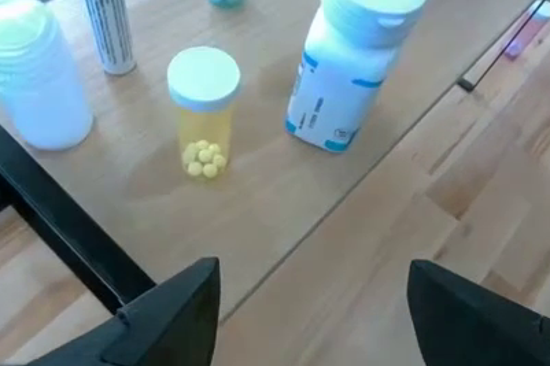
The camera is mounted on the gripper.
If x-coordinates increased from the right edge toward the left edge, would the white cap at <202, 69> have a higher x-coordinate than the small white bottle at <113, 58>? no
To shrink the gap between the small white bottle at <113, 58> and the white cap at <202, 69>, which way in the picture should the small white bottle at <113, 58> be slid, right or left? right
